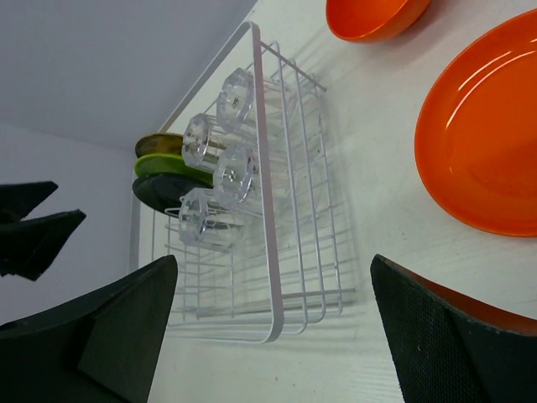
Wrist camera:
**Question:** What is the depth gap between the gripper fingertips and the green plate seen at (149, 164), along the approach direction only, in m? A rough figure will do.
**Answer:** Approximately 0.26 m.

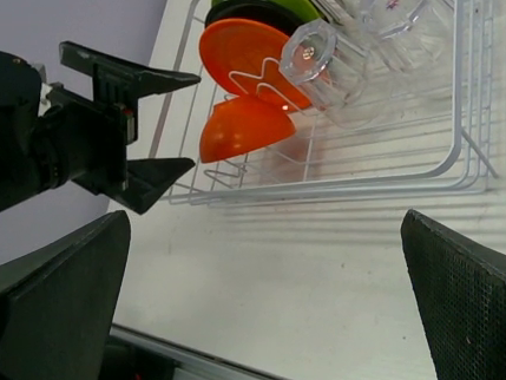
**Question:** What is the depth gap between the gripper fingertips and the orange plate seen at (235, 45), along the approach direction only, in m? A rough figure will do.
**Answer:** Approximately 0.35 m.

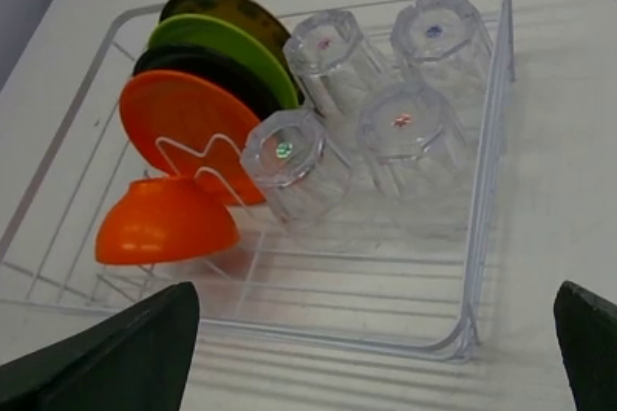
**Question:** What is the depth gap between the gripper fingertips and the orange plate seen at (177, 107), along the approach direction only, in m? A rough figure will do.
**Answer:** Approximately 0.30 m.

